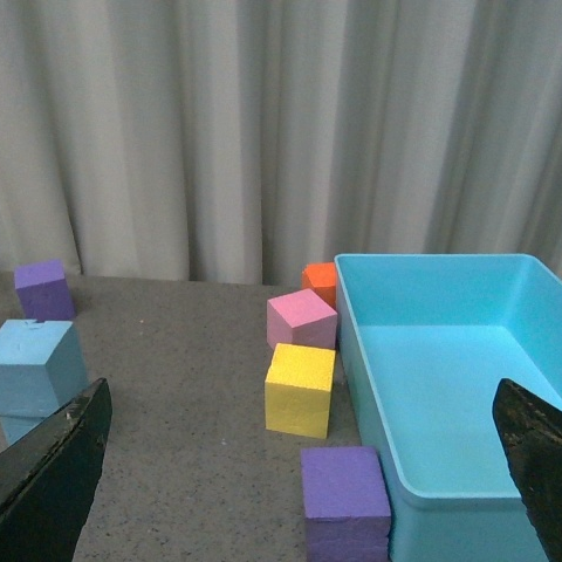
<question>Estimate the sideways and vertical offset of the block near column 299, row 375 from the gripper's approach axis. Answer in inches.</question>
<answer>right: 1.2 / down: 8.5</answer>
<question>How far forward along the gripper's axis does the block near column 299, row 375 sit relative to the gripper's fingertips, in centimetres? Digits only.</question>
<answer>25.5</answer>
